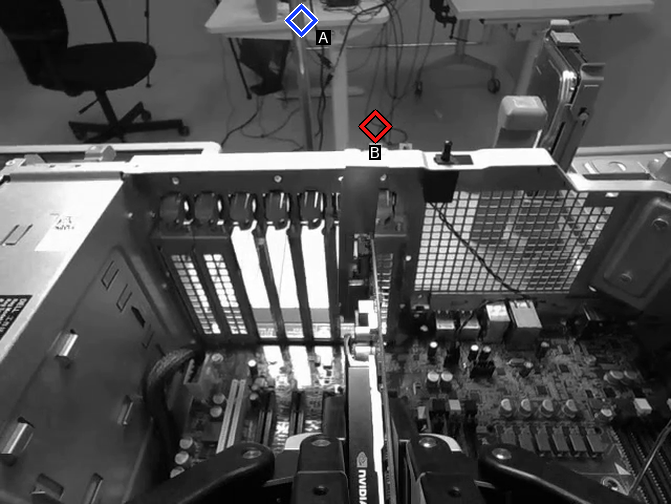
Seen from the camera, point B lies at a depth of 2318 mm.
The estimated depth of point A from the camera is 568 mm.
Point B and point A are 1818 mm apart.
